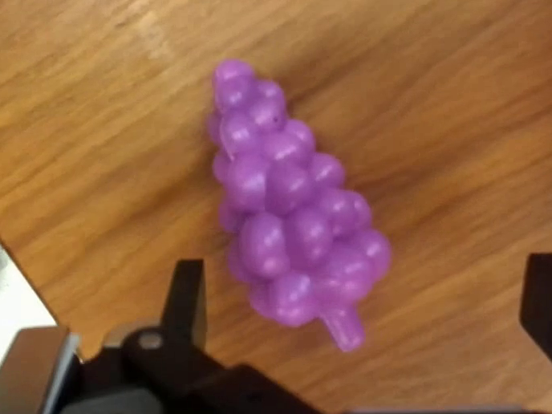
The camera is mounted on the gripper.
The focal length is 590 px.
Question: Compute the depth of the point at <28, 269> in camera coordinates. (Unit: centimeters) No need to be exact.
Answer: 19 centimetres.

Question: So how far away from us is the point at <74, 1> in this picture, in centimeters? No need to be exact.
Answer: 17 centimetres.

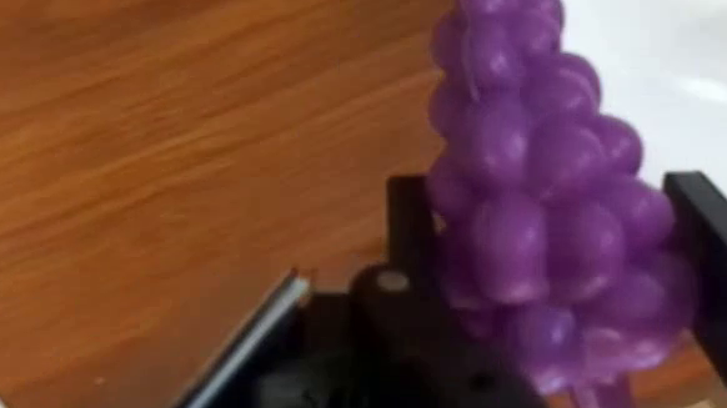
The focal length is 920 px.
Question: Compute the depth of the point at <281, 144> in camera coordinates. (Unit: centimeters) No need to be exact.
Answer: 27 centimetres.

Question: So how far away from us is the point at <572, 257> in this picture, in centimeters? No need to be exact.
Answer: 14 centimetres.

